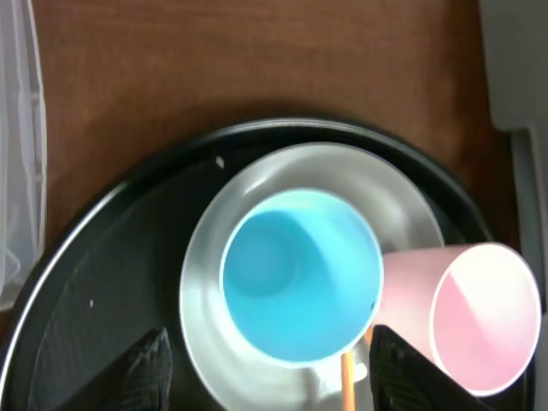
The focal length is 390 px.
What's the depth to point (x=158, y=95)?
[A] 12.1 cm [B] 24.8 cm
Answer:
B
What distance is there between point (x=95, y=86) and point (x=158, y=95)?
[A] 7.2 cm [B] 2.0 cm [C] 3.8 cm
Answer:
C
Can you tell me which is farther away, point (x=422, y=144) or point (x=218, y=163)?
[A] point (x=422, y=144) [B] point (x=218, y=163)
Answer:
A
Please tell me the depth of point (x=139, y=362) as seen from the camera.
[A] 7.3 cm [B] 3.7 cm
Answer:
A
Would point (x=271, y=149) be farther from the viewpoint than point (x=386, y=319)?
[A] Yes [B] No
Answer:
A
Distance of point (x=95, y=86) from the lens?
[A] 13.0 cm [B] 7.2 cm [C] 23.7 cm [D] 43.1 cm
Answer:
C
